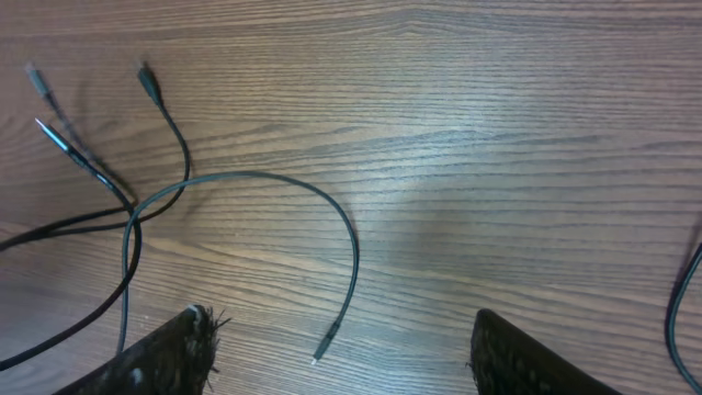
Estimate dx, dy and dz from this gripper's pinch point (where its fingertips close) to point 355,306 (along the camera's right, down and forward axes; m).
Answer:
(0.007, 0.064, 0.222)

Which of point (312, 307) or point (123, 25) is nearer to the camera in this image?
point (312, 307)

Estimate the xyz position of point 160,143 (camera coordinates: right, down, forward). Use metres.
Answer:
(-0.191, -0.054, 0.361)

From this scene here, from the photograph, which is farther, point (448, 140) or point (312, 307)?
point (312, 307)

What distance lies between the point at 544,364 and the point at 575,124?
0.27 meters

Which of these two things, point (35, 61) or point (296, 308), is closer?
point (296, 308)

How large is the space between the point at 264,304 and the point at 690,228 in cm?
34.8

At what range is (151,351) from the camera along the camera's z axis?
0.07 m

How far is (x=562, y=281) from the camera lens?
0.912ft

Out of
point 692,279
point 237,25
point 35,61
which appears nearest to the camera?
point 692,279

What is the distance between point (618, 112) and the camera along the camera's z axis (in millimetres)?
267

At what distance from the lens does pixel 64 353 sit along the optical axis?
0.40 metres

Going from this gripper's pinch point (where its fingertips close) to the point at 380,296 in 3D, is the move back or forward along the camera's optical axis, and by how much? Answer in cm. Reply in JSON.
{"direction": "forward", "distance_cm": 21.7}

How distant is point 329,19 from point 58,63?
312 millimetres

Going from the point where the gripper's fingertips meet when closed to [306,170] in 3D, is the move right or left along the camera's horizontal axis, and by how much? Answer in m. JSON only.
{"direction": "left", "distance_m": 0.037}

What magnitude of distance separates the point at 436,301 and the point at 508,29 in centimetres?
23.0

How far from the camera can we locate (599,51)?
10.58 inches

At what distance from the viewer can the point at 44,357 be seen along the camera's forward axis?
0.40 metres

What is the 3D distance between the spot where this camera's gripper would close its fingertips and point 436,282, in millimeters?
222

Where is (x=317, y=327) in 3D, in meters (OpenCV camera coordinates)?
(-0.028, 0.121, 0.326)

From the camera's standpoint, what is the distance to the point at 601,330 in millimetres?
272

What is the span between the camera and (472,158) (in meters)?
0.29

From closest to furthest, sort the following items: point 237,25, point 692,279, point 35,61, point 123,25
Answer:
point 692,279 → point 237,25 → point 123,25 → point 35,61

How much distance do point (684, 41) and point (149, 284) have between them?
507 millimetres

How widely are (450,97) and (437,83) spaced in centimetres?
1.6

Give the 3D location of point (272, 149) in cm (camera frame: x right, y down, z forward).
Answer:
(-7.0, -4.3, 33.2)

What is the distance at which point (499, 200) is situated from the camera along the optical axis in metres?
0.29
